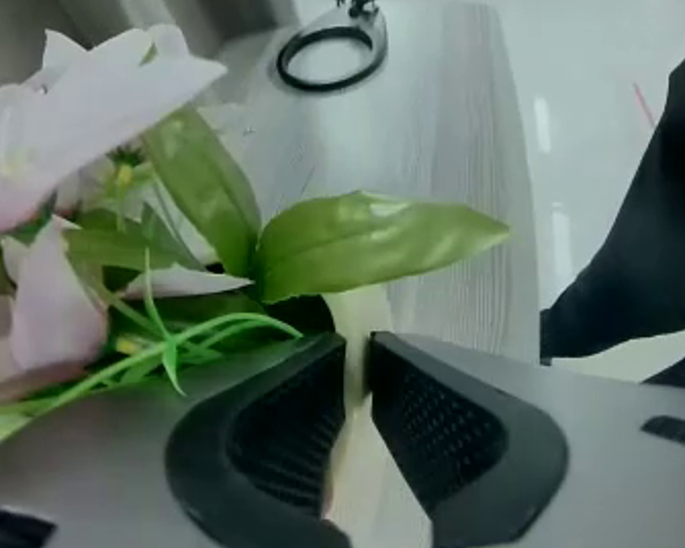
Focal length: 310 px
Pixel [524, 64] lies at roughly 112.2 cm from the camera.
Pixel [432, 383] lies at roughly 8.6 cm from the camera.
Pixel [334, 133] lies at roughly 29.3 cm from the camera.
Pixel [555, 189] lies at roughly 95.5 cm from the camera.
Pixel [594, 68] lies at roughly 104.5 cm from the camera.
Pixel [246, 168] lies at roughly 29.7 cm from the camera.
